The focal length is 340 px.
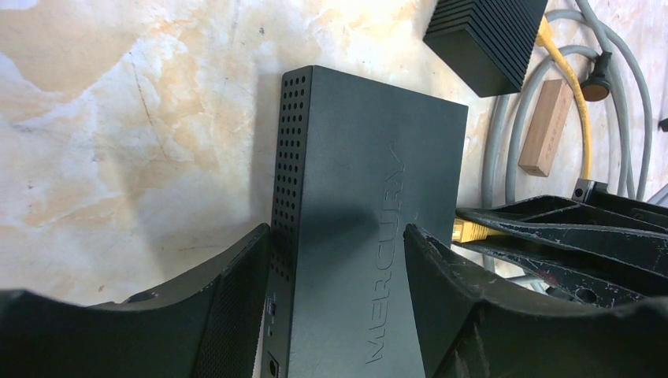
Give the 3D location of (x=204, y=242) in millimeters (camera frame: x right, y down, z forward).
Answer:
(-55, 22, 138)

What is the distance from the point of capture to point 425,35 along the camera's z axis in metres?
0.192

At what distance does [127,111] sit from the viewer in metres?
0.117

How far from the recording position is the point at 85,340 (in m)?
0.042

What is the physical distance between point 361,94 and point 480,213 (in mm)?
124

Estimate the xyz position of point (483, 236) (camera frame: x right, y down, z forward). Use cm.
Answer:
(9.2, 3.0, 21.7)

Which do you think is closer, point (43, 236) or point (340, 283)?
point (43, 236)

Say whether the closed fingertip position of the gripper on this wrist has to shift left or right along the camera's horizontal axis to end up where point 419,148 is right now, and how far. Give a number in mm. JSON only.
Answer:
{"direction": "right", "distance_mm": 39}

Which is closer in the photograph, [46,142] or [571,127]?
[46,142]

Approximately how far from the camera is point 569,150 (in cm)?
32.1

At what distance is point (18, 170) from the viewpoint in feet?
0.338

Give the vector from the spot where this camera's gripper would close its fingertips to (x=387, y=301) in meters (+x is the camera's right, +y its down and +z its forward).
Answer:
(0.023, 0.035, 0.016)

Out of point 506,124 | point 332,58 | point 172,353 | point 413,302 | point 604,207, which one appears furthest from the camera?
point 506,124

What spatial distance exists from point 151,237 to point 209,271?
49 millimetres

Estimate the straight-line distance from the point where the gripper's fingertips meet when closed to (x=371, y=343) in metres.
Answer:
0.059

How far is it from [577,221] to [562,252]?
3.2 centimetres

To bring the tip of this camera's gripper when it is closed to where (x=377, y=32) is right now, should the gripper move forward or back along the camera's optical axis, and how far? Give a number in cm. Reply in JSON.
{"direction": "forward", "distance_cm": 2.4}

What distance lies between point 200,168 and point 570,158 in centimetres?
33.8

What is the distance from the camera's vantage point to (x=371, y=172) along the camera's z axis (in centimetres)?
14.9

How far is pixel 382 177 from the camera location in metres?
0.153

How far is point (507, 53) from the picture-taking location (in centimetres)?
19.7

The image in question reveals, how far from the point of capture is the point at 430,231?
0.180 m

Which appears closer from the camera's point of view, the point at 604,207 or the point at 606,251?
the point at 606,251

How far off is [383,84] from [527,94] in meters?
0.166

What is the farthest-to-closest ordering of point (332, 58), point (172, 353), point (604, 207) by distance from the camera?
point (604, 207)
point (332, 58)
point (172, 353)

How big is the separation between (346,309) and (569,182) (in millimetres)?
292

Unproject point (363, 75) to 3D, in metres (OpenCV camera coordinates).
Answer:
(0.012, -0.058, 0.172)
